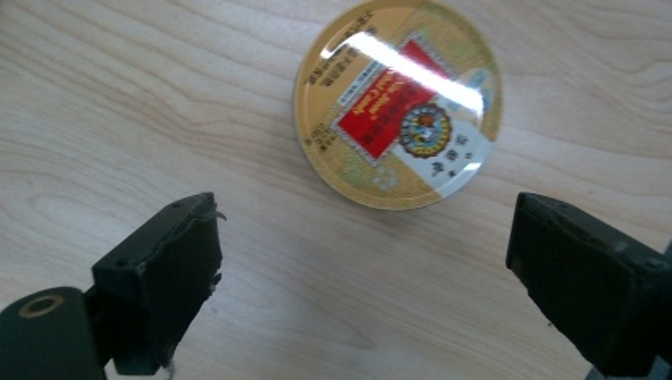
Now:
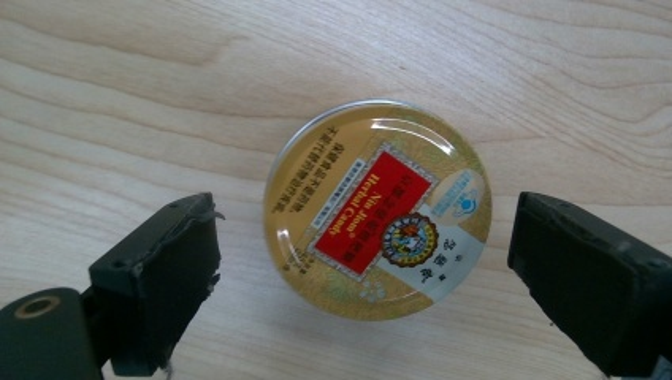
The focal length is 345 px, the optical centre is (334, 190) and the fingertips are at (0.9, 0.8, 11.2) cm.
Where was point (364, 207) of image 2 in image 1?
[387, 91]
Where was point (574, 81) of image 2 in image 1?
[579, 27]
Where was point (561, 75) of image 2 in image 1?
[568, 19]
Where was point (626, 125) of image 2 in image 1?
[623, 75]
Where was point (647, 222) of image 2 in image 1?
[640, 172]
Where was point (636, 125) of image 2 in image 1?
[631, 76]
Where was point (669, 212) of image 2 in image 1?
[660, 166]
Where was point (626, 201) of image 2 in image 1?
[621, 149]
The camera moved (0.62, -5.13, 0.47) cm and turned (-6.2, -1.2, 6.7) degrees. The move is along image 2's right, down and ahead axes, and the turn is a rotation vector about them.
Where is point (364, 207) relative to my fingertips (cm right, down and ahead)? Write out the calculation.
Match in image 1: (387, 91)
Lens distortion: small
With the camera's turn undone = (387, 91) rotated by (6.2, 1.2, -6.7) degrees = (382, 43)
Disparity in y = 43 − 207 = -164 px
Pixels from centre = 43 − 190 = -147 px
Depth = (focal length × move down − pixels from centre × move ahead) / disparity = (345 × (-5.13) − (-147) × 0.47) / (-164) = (-1769.85 − (-69.09)) / (-164) = -1700.76 / (-164) = 10.4 cm
Right of the camera = (x − centre x) × depth / focal length = (364 − 334) × 10.4 / 345 = 0.9 cm
Down from the camera = (y − centre y) × depth / focal length = (207 − 190) × 10.4 / 345 = 0.5 cm
From the fingertips = (right, down, depth) − fingertips = (0.9, 0.5, 10.4) − (0.9, 0.8, 11.2) = (0.0, -0.3, -0.8) cm
Between the fingers? yes
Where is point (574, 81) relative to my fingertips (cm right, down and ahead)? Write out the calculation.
Match in image 1: (579, 27)
Lens distortion: small
With the camera's turn undone = (579, 27) rotated by (6.2, 1.2, -6.7) degrees = (582, -55)
Disparity in y = -55 − 81 = -136 px
Pixels from centre = -55 − 190 = -245 px
Depth = (focal length × move down − pixels from centre × move ahead) / disparity = (345 × (-5.13) − (-245) × 0.47) / (-136) = (-1769.85 − (-115.15)) / (-136) = -1654.7 / (-136) = 12.2 cm
Right of the camera = (x − centre x) × depth / focal length = (574 − 334) × 12.2 / 345 = 8.5 cm
Down from the camera = (y − centre y) × depth / focal length = (81 − 190) × 12.2 / 345 = -3.9 cm
From the fingertips = (right, down, depth) − fingertips = (8.5, -3.9, 12.2) − (0.9, 0.8, 11.2) = (7.6, -4.7, 1.0) cm
Between the fingers? no
